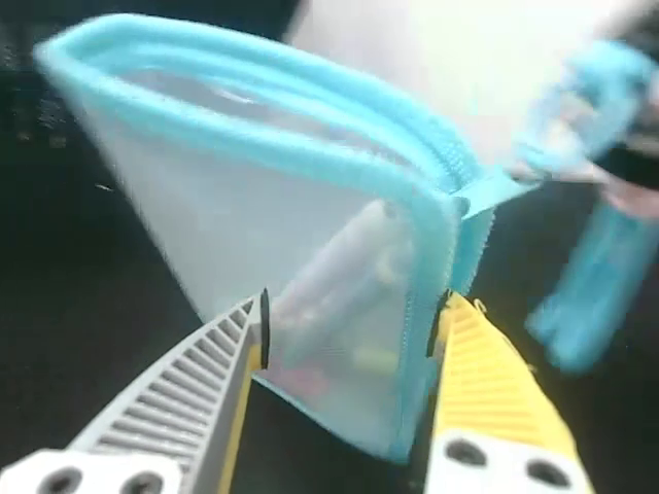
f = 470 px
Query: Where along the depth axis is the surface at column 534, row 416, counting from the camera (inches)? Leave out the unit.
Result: 3.3
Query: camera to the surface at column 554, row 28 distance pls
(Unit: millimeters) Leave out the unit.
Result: 707
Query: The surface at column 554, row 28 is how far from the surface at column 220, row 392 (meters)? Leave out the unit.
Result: 0.797
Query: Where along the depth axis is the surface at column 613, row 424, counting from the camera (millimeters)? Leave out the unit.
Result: 340
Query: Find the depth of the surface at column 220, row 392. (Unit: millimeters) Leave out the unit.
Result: 97
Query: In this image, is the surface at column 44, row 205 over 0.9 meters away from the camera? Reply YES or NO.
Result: NO
